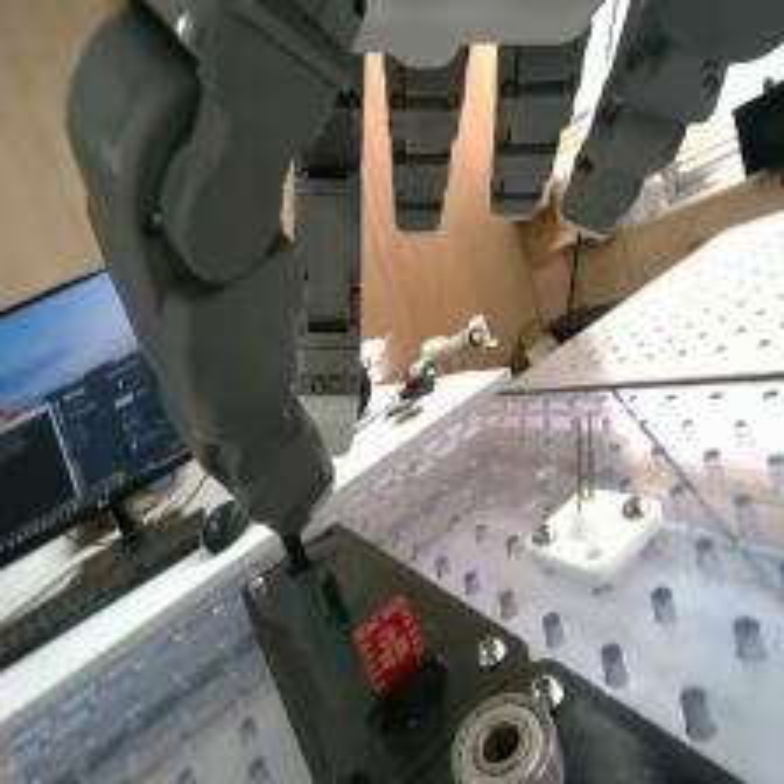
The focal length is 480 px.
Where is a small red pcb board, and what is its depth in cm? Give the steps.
Location: (390, 642)
Edge pixels: (363, 657), (418, 634)
Apparent size = √((418 − 363)² + (657 − 634)²) = 60 px
Physical size ≈ 1.9 cm
Distance = focal length × physical size / apparent size = 480 × 1.9 / 60 = 15.2 cm
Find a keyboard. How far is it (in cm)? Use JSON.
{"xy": [113, 572], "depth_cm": 77.2}
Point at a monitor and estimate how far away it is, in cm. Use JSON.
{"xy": [85, 425], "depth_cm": 88.1}
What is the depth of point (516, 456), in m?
0.31
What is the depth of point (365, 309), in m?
2.78
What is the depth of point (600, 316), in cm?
239.8
